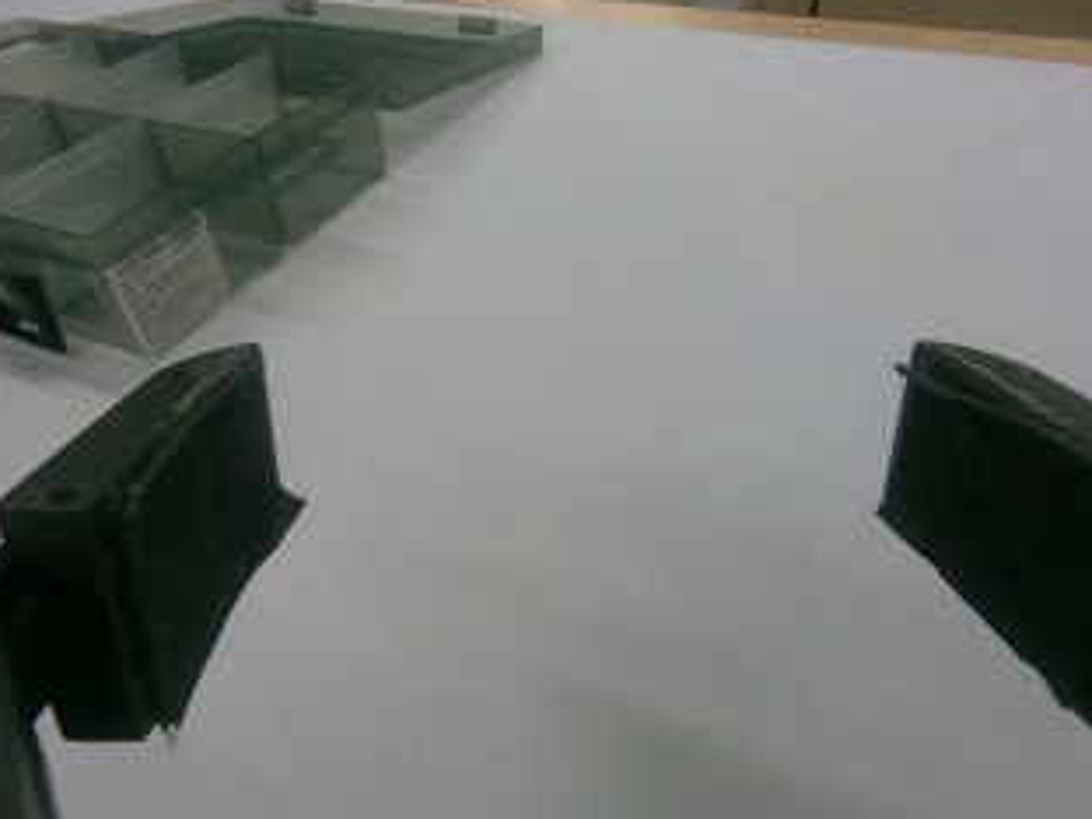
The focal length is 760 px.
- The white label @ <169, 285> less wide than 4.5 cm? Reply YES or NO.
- YES.
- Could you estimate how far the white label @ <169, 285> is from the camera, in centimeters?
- 21.3 cm.
